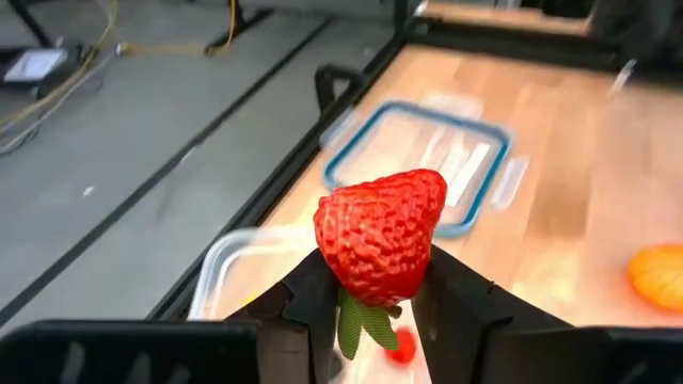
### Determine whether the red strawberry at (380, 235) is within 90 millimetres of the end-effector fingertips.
Yes

